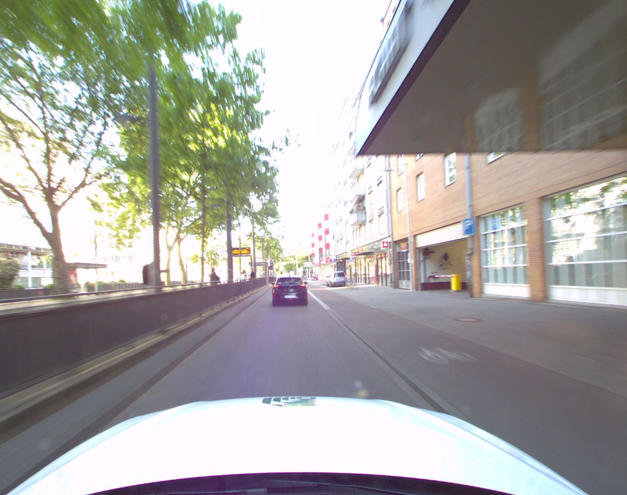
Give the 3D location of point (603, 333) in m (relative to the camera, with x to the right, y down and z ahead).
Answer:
(5.92, 1.76, 7.26)

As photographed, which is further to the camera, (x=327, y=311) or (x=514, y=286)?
(x=514, y=286)

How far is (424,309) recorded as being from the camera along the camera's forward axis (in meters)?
12.7

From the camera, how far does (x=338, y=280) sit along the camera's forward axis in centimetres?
3403

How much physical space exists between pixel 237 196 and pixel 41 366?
8.35 meters

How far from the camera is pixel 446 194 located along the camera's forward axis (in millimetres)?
19625

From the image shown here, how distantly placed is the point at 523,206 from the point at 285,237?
33.0 meters

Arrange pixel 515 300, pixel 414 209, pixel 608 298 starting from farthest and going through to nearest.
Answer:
pixel 414 209 → pixel 515 300 → pixel 608 298

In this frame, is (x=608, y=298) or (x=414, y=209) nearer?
(x=608, y=298)

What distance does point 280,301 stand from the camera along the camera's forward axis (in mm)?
14790

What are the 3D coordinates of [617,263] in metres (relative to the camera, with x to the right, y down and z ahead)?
(8.64, 0.51, 10.30)

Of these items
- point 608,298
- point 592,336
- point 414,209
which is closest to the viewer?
point 592,336

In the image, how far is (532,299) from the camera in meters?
13.2

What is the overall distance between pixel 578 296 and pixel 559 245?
2.06m

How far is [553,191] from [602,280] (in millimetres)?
3272

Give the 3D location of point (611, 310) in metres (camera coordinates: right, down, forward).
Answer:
(8.36, 1.81, 10.06)

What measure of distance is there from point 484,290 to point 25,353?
1740 centimetres

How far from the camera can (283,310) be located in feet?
46.8

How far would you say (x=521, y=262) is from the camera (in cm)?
1401

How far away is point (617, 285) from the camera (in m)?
10.3

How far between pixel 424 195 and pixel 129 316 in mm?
20792

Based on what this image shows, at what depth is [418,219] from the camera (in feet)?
76.6

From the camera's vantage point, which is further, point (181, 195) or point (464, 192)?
point (464, 192)
